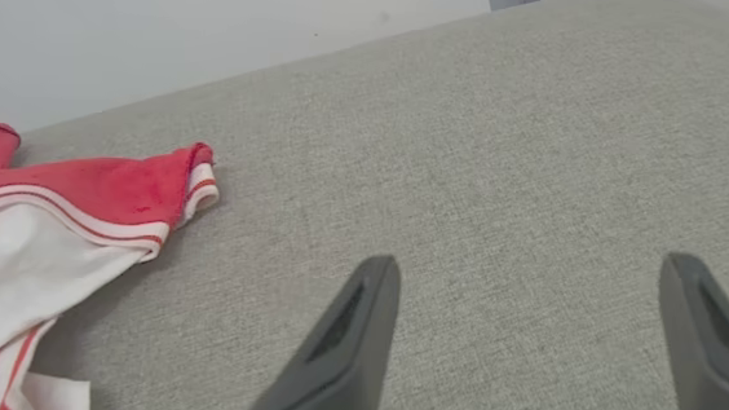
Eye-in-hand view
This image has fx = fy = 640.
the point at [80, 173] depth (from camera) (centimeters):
27.1
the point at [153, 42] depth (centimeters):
55.1
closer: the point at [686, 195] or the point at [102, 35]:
point at [686, 195]
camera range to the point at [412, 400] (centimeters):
19.6
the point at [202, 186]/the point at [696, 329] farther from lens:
point at [202, 186]
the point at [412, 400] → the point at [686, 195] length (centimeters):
13.0
